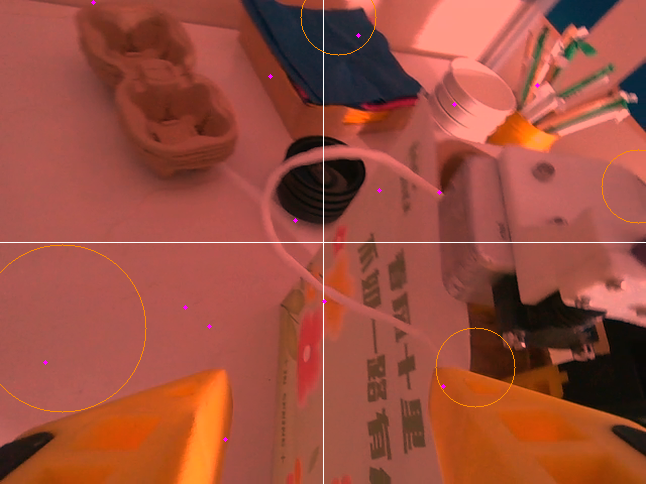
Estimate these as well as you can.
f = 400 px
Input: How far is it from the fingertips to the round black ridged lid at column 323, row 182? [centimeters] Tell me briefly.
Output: approx 35.1 cm
